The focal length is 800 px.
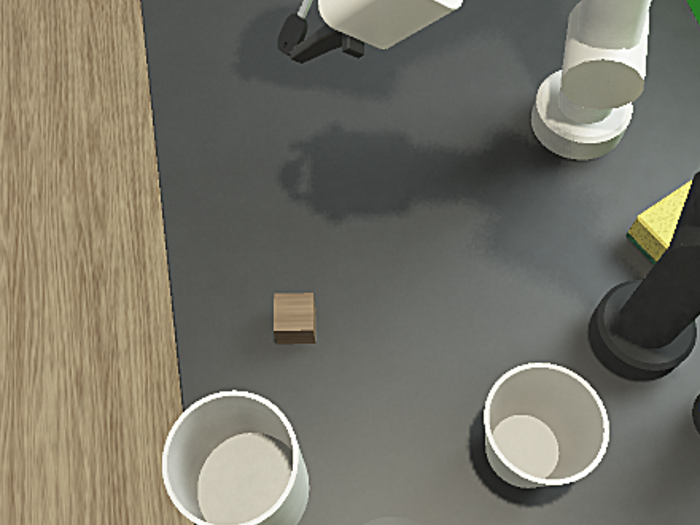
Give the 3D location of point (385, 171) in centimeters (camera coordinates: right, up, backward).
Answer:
(3.2, 8.3, -73.2)

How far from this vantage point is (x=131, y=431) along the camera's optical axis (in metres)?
1.467

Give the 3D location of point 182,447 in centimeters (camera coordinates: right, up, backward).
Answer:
(-11.5, -12.7, -55.1)

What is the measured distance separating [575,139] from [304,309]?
0.279 meters

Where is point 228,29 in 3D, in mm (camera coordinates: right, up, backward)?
(-124, 237, -805)

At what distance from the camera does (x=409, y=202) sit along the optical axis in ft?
2.353

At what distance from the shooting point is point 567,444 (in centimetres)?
60.6

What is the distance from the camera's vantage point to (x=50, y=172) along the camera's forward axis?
170.3cm

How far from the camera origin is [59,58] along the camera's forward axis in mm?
1835

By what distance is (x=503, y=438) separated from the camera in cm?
62.6

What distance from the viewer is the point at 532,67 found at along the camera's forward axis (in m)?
0.777

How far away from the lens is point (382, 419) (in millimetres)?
637

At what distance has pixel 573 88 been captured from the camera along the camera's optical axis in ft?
2.141
